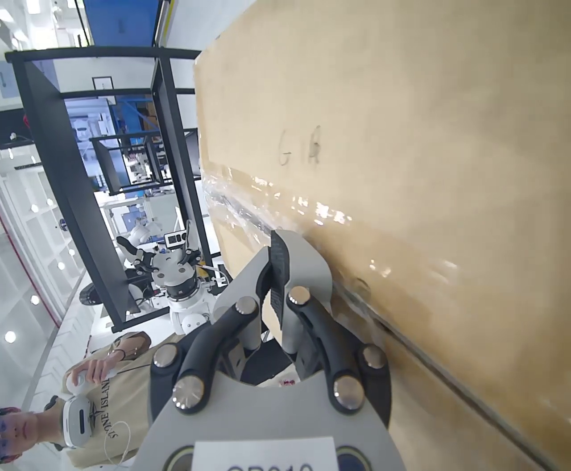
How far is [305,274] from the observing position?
0.302ft

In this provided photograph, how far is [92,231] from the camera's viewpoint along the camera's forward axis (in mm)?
635

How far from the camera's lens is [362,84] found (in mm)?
69

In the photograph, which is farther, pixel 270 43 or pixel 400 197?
pixel 270 43

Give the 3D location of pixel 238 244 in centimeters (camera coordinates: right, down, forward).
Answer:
(-4.3, 1.3, 21.4)

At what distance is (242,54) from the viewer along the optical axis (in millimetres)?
114

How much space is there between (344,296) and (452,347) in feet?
0.15

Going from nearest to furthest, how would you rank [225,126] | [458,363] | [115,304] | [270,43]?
[458,363] → [270,43] → [225,126] → [115,304]

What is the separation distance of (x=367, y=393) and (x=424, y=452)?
0.225 ft

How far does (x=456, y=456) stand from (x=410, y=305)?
62 mm

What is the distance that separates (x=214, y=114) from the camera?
0.17 meters

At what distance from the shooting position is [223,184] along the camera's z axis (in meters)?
0.20

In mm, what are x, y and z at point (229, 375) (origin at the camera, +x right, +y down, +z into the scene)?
(-18, 49, 72)

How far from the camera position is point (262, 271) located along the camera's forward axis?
10.3cm

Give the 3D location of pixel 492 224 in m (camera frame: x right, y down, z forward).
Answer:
(0.052, -0.002, 0.050)

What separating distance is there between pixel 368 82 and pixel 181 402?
10.5 cm

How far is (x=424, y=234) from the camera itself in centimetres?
6.6

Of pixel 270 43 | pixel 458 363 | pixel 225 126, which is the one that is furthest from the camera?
pixel 225 126

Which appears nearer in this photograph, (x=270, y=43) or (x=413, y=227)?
(x=413, y=227)

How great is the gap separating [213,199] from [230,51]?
5.43 inches

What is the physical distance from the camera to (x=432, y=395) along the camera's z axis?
3.00 inches

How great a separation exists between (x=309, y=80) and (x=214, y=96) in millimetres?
111

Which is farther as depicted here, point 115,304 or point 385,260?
point 115,304
